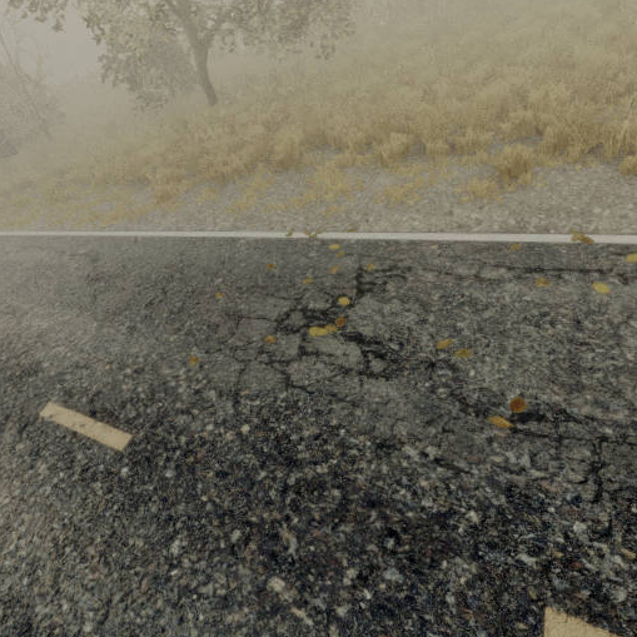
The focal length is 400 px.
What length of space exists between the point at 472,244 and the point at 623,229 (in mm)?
1515

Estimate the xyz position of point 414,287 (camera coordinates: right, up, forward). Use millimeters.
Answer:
(1048, 361, 4514)

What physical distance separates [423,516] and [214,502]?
1609mm

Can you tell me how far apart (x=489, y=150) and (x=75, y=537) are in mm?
7392

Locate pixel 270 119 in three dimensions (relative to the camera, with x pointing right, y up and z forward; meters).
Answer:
(-1.28, 5.30, 10.25)

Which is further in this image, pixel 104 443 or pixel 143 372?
pixel 143 372

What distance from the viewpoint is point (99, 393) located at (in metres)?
4.50

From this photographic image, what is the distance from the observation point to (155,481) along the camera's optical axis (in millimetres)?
3541

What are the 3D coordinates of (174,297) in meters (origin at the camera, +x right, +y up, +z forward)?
(-2.06, 0.31, 5.55)

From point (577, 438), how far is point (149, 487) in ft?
11.1

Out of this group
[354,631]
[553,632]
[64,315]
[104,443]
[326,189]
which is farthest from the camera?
[326,189]

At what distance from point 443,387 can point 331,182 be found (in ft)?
16.1

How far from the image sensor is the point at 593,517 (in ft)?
8.74

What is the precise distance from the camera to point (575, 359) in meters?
3.43

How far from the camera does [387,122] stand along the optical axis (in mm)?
7630

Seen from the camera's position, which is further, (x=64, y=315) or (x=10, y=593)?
(x=64, y=315)

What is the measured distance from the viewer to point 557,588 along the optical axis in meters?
2.47

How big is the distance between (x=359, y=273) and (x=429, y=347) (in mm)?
1446

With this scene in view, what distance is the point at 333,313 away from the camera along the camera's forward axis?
4513 millimetres

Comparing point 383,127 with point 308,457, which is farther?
point 383,127

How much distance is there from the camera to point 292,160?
8200mm

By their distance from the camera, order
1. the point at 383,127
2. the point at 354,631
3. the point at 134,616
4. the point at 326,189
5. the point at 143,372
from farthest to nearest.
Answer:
the point at 383,127, the point at 326,189, the point at 143,372, the point at 134,616, the point at 354,631

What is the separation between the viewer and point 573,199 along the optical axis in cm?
520
